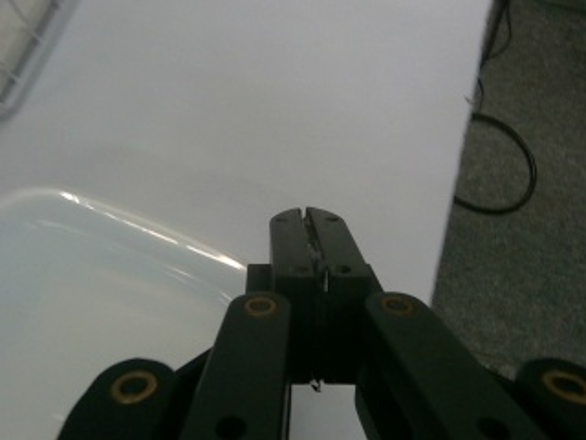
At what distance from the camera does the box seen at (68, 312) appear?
That's 18.3 cm.
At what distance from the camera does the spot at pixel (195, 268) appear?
That's 19.3 cm.
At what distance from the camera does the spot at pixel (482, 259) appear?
That's 96.8 cm.
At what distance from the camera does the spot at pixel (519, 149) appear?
That's 104.8 cm.
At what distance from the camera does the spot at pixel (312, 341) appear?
That's 8.2 cm.
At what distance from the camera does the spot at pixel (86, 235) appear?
That's 19.2 cm.
